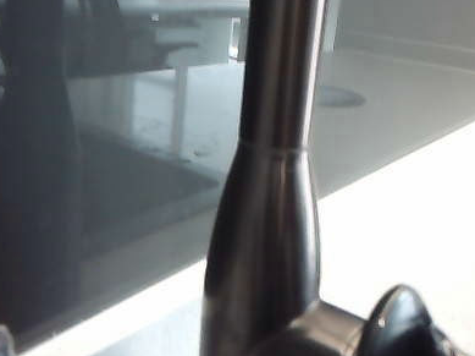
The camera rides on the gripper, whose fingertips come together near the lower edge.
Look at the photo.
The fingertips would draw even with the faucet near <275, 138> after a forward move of 8.7 centimetres.
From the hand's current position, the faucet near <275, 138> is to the right.
